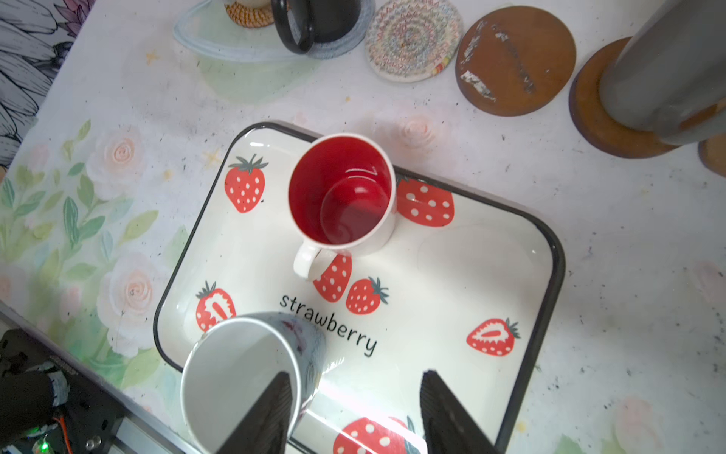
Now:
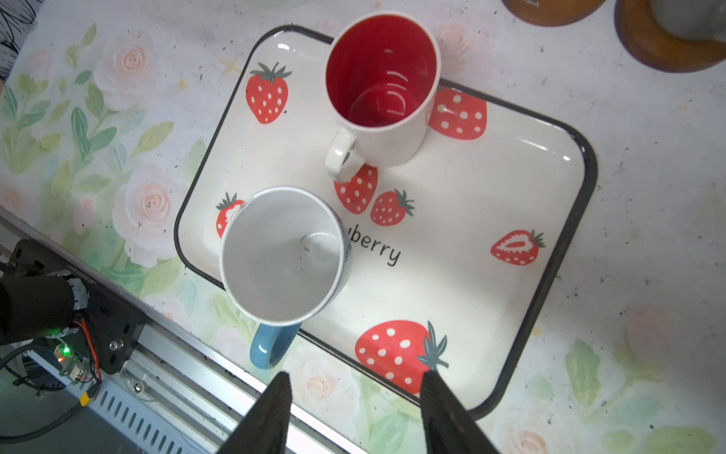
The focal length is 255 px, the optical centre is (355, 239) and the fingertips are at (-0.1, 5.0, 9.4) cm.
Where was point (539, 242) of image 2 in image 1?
[514, 332]
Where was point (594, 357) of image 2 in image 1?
out of view
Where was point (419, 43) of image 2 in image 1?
[376, 158]
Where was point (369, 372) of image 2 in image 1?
out of view
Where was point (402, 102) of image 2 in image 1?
[369, 198]
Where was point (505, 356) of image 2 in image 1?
out of view
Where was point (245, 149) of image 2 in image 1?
[225, 237]
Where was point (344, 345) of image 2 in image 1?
[322, 445]
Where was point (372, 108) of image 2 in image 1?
[340, 207]
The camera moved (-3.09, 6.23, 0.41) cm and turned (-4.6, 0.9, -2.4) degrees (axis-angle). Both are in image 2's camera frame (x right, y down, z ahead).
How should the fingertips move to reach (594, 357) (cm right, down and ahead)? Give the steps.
In image 1: out of view, so can't triangulate
Depth by eye ~ 22.3 cm
Right of the camera ~ 21.0 cm
Down from the camera ~ 9.6 cm
From the fingertips = (right, down, depth) - fingertips = (21.0, 9.6, 22.3) - (-0.1, 5.0, 9.4) = (21.1, 4.6, 12.9) cm
Would closing now pinch that exact spot? no
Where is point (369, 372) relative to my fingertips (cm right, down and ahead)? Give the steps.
In image 1: out of view, so can't triangulate
Depth by eye ~ 23.5 cm
Right of the camera ~ 1.3 cm
Down from the camera ~ 11.4 cm
From the fingertips = (right, down, depth) - fingertips = (1.3, 11.4, 23.5) - (-0.1, 5.0, 9.4) = (1.4, 6.4, 14.1) cm
Would closing now pinch that exact spot? no
